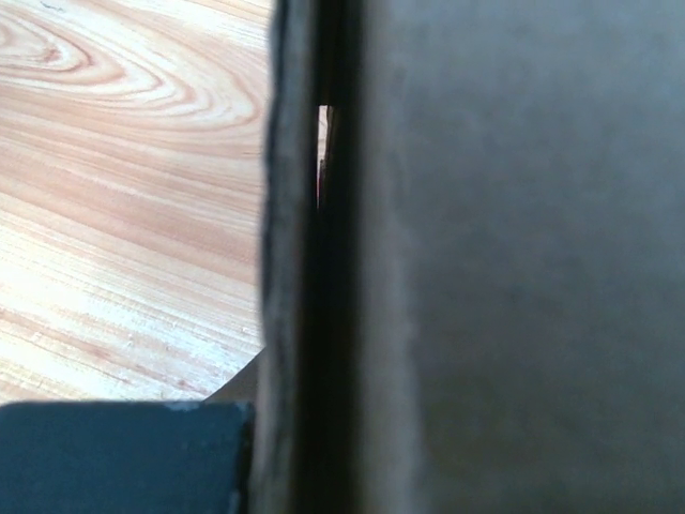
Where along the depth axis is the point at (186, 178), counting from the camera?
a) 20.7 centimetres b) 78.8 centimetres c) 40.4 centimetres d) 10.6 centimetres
a
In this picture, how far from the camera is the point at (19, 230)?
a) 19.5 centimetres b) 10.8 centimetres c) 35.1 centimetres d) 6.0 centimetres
a
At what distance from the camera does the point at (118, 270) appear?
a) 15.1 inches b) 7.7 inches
b
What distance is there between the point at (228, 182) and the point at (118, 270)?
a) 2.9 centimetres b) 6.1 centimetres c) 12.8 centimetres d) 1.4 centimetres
b
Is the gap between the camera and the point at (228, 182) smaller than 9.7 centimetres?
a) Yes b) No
b
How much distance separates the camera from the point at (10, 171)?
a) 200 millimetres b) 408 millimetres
a
